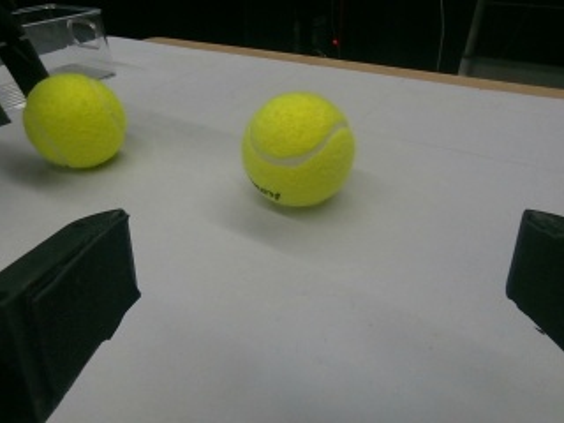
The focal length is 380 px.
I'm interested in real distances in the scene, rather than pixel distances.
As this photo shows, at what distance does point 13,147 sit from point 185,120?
14.2 cm

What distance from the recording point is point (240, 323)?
0.173m

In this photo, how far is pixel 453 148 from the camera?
29.7 cm

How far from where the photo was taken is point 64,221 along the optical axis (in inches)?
9.32

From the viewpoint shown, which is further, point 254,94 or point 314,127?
point 254,94

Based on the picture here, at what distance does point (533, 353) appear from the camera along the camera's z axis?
156 millimetres

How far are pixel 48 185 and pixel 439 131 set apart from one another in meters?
0.306

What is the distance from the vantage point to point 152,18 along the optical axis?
127.5 centimetres

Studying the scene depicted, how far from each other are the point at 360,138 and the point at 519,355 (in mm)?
203

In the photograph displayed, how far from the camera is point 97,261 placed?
74 millimetres

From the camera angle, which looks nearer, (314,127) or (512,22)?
(314,127)

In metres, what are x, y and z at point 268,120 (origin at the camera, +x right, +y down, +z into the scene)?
(-0.007, -0.048, 0.203)

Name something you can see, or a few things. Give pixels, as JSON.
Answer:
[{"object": "clear plastic tray", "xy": [60, 22]}]

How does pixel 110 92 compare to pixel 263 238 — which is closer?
pixel 263 238

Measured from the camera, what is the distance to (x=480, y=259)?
201mm

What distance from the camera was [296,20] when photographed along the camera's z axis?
1.617m

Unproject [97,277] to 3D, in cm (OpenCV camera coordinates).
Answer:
(-3.6, 1.3, 7.4)
